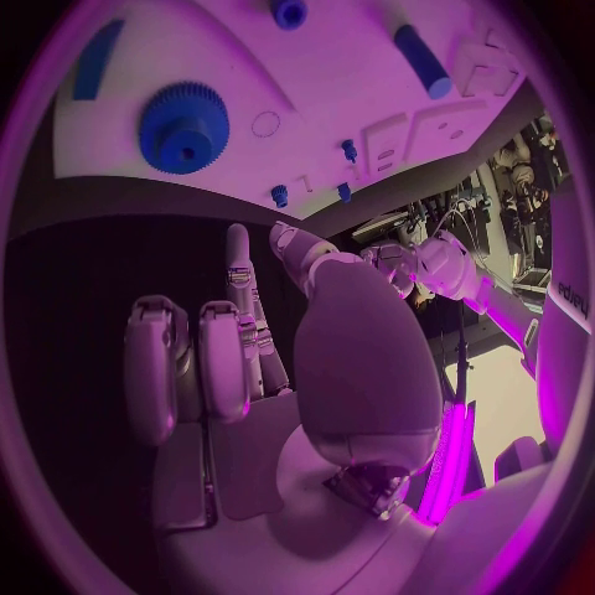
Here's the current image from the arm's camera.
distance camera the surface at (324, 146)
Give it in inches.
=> 6.3
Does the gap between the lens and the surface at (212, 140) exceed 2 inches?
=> yes
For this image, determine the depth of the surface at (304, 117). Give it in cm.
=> 11.3
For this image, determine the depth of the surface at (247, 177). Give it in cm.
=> 17.2
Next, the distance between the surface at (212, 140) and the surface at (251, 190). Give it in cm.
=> 11.1
